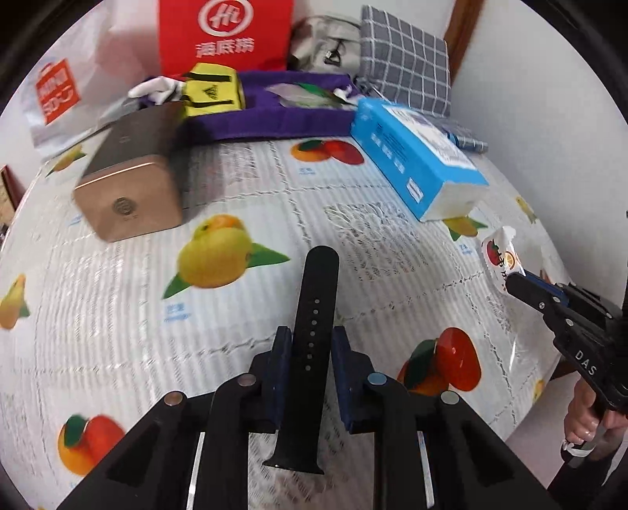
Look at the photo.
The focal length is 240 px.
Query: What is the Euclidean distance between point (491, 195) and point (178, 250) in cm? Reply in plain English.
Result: Point (491, 195) and point (178, 250) are 41.7 centimetres apart.
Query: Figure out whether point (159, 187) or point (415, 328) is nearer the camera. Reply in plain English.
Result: Weighing point (415, 328) against point (159, 187) for camera distance, the nearer is point (159, 187).
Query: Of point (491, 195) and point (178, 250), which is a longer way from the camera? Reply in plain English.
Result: Given point (491, 195) and point (178, 250), the farther one from the lens is point (491, 195).
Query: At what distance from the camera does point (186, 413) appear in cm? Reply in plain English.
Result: From where the picture was taken, point (186, 413) is about 6.0 centimetres away.
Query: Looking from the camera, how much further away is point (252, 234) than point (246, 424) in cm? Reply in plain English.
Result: The camera's distance to point (252, 234) is greater than its distance to point (246, 424) by 11.1 centimetres.
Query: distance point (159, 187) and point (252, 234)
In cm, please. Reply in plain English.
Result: Point (159, 187) and point (252, 234) are 7.7 centimetres apart.
